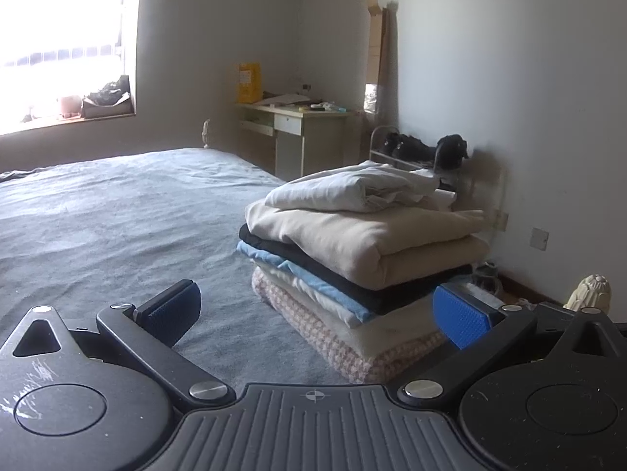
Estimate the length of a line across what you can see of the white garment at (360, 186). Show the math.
True size: about 22.4 cm
Endpoints: (272, 191), (438, 183)
Size in pixels = sqrt((438 - 272)^2 + (191 - 183)^2) = 166 px
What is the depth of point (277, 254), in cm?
46.8
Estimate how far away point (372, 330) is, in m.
0.391
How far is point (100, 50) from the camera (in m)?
2.341
